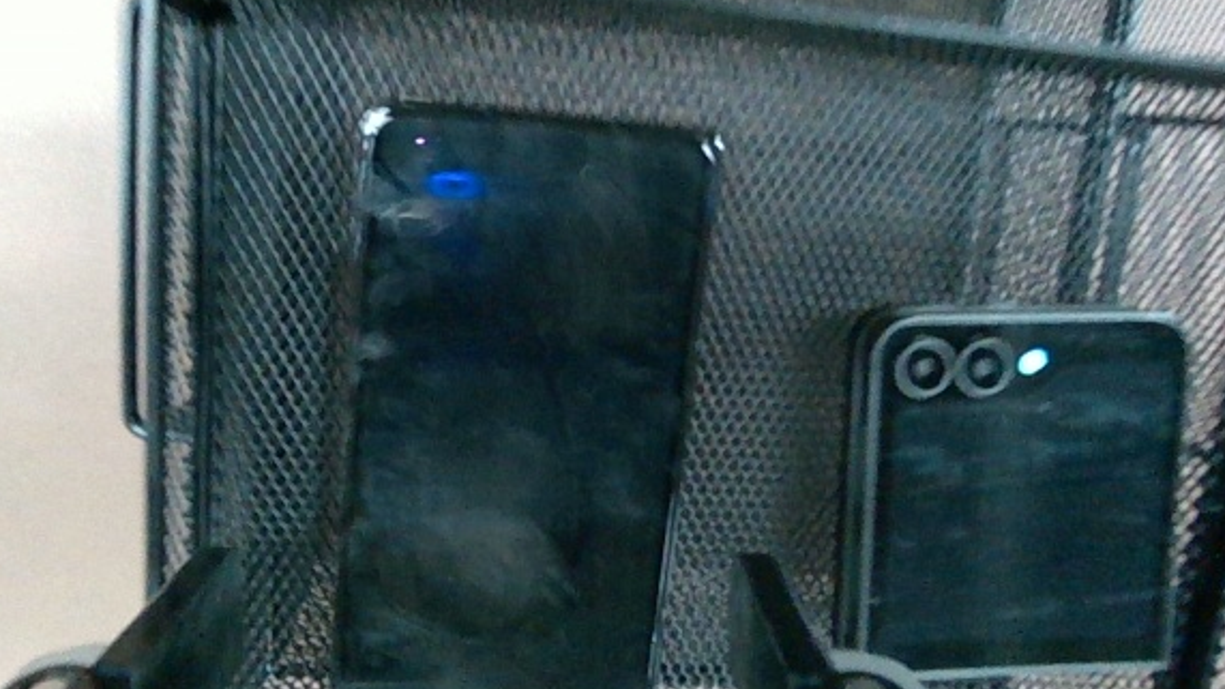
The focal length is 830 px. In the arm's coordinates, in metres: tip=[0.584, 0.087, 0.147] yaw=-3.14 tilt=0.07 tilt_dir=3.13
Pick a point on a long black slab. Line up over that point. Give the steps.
Long black slab: at (511, 441)
Spot straight below the gripper: (492, 547)
Offset right in the image: about 0.004 m
Offset up in the image: about 0.023 m
Image right, in the arm's axes = (cos(yaw), sin(yaw)) = (cos(-3.14), sin(-3.14)) = (-1.000, -0.002)
Image up, in the arm's axes = (-sin(yaw), cos(yaw)) = (0.002, -1.000)
Move = offset right * image right + offset up * image up = 0.004 * (-1.000, -0.002) + 0.023 * (0.002, -1.000) = (-0.004, -0.023) m
New position = tip + move = (0.584, 0.087) + (-0.004, -0.023) = (0.580, 0.064) m
Distance to move = sqrt((-0.004)^2 + (-0.023)^2) = 0.023 m
Already lined up (within 0.02 m)? 0.023 >= 0.02, so no
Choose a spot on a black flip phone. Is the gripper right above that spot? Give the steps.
Black flip phone: at (1015, 494)
Spot straight below the gripper: (492, 547)
Offset right in the image: about 0.112 m
Offset up in the image: about 0.009 m
Image right, in the arm's axes = (cos(yaw), sin(yaw)) = (cos(-3.14), sin(-3.14)) = (-1.000, -0.002)
Image up, in the arm's axes = (-sin(yaw), cos(yaw)) = (0.002, -1.000)
Move = offset right * image right + offset up * image up = 0.112 * (-1.000, -0.002) + 0.009 * (0.002, -1.000) = (-0.112, -0.009) m
New position = tip + move = (0.584, 0.087) + (-0.112, -0.009) = (0.472, 0.078) m
Distance to move = sqrt((-0.112)^2 + (-0.009)^2) = 0.112 m
Lined up (within 0.02 m)? 0.112 >= 0.02, so no
